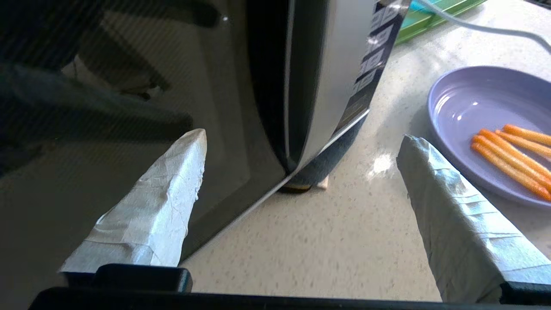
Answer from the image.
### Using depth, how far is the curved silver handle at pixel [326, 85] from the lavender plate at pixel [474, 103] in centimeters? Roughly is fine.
Approximately 31 centimeters.

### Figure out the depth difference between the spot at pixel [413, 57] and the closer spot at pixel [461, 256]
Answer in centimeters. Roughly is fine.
Approximately 33 centimeters.

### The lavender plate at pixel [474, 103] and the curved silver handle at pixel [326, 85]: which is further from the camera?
The lavender plate.

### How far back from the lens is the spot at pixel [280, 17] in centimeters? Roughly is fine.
Approximately 13 centimeters.

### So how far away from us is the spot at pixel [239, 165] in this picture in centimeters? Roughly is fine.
Approximately 19 centimeters.

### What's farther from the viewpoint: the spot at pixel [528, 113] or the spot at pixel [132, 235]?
The spot at pixel [528, 113].

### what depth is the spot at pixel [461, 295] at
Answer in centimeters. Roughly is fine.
Approximately 8 centimeters.

